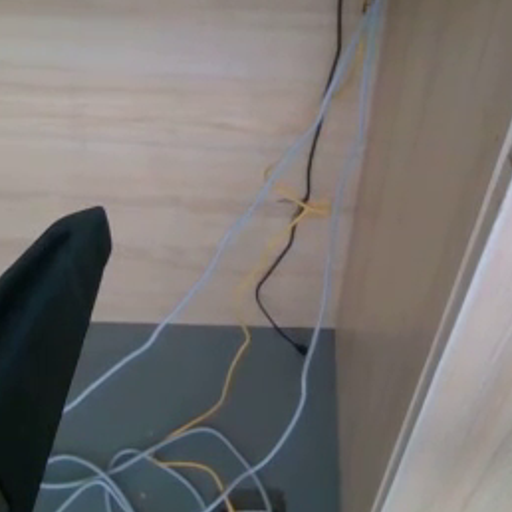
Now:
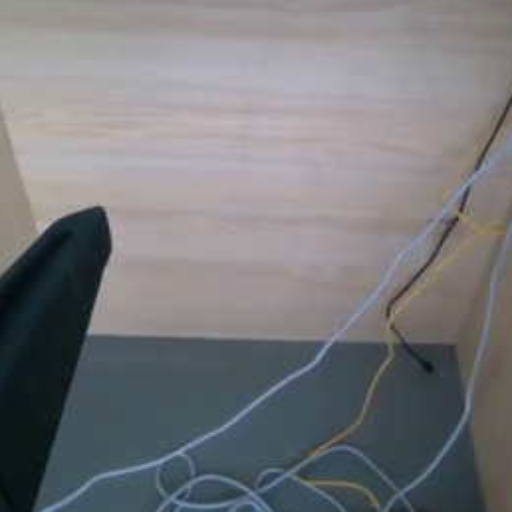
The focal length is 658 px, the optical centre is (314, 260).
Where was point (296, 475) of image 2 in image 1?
[152, 456]
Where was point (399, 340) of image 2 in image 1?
[269, 323]
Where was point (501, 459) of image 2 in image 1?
[346, 442]
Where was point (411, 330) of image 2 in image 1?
[284, 313]
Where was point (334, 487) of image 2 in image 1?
[185, 467]
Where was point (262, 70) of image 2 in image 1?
[77, 46]
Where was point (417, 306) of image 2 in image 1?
[288, 289]
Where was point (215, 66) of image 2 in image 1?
[28, 42]
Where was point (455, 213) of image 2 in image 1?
[302, 194]
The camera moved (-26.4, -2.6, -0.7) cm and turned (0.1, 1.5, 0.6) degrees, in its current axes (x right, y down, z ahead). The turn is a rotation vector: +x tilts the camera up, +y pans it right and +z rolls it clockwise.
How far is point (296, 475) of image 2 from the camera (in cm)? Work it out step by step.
In image 1: (152, 456)
Lens distortion: small
Without the rotation = (152, 456) rotated by (-0.1, -1.5, -0.6) degrees = (136, 460)
Parallax in x = 136 - 296 = -160 px
Pixels from centre = 136 - 314 = -178 px
Depth = (focal length * move right - pixels from centre * move ahead) / parallax = (658 * (-26.4) - (-178) * (-0.7)) / (-160) = (-17371.2 - 124.6) / (-160) = -17495.8 / (-160) = 109.3 cm
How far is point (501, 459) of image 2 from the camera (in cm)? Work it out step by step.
In image 1: (346, 442)
Lens distortion: small
Without the rotation = (346, 442) rotated by (-0.1, -1.5, -0.6) degrees = (331, 443)
Parallax in x = 331 - 501 = -170 px
Pixels from centre = 331 - 314 = 17 px
Depth = (focal length * move right - pixels from centre * move ahead) / parallax = (658 * (-26.4) - 17 * (-0.7)) / (-170) = (-17371.2 - (-11.9)) / (-170) = -17359.3 / (-170) = 102.1 cm
